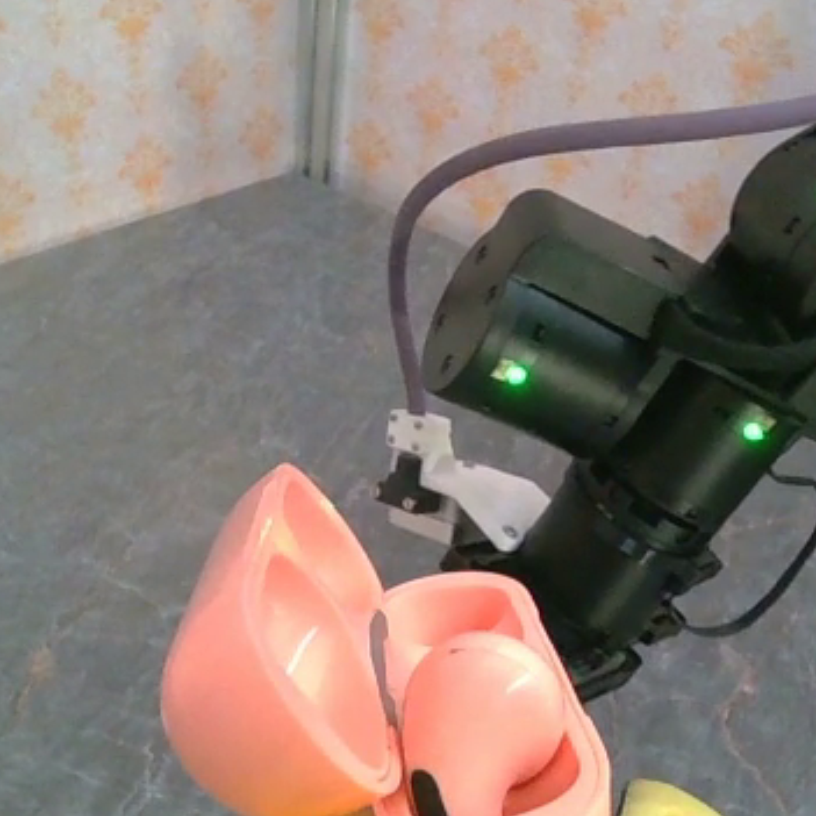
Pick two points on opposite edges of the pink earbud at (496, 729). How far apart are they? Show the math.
True span ≈ 1.4 cm
Opposite edges: (403, 729), (563, 729)
Span in the image = 563 - 403 = 160 px
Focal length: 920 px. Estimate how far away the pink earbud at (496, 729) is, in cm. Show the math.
Distance = focal length · true span / span in the image = 920 · 1.4 / 160 = 8.1 cm
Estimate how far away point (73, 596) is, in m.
0.466
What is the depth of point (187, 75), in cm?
78.6
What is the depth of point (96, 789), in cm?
38.9
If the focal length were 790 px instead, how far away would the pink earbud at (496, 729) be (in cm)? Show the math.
Distance = focal length · true span / span in the image = 790 · 1.4 / 160 = 6.9 cm
